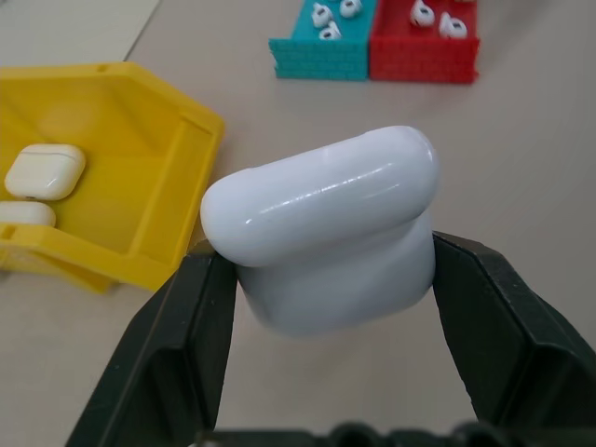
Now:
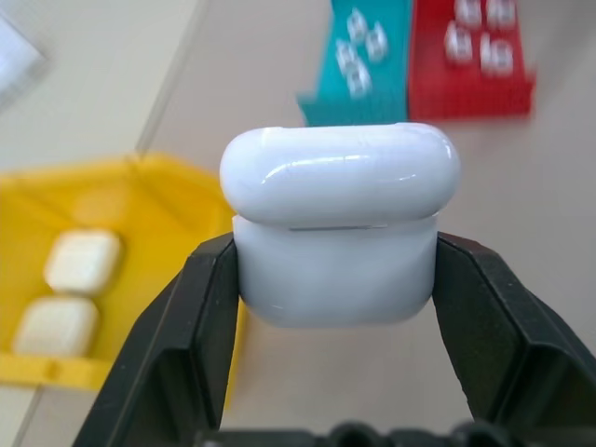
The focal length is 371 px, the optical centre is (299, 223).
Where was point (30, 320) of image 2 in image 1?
out of view
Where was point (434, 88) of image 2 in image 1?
[394, 46]
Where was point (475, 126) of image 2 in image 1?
[426, 84]
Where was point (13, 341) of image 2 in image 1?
out of view
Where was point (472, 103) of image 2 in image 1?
[426, 64]
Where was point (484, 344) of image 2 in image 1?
on the gripper
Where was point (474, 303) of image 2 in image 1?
on the gripper
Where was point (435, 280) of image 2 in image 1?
on the gripper
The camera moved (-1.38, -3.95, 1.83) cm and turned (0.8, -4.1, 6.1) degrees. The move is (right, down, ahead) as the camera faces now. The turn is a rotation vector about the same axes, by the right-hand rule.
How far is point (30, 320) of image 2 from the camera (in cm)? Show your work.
Match in image 1: out of view, so can't triangulate
Depth ≈ 21.8 cm
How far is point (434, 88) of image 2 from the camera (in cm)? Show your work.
Match in image 1: (394, 46)
Lens distortion: small
Corrected for the turn = (394, 46) rotated by (-0.8, 4.1, -6.1) degrees = (403, 38)
Shift in y = 38 - 88 = -50 px
Pixels from centre = 38 - 223 = -185 px
Depth = (focal length · move down - pixels from centre · move ahead) / shift = (371 · (-3.95) - (-185) · 1.83) / (-50) = (-1465.45 - (-338.55)) / (-50) = -1126.9 / (-50) = 22.5 cm
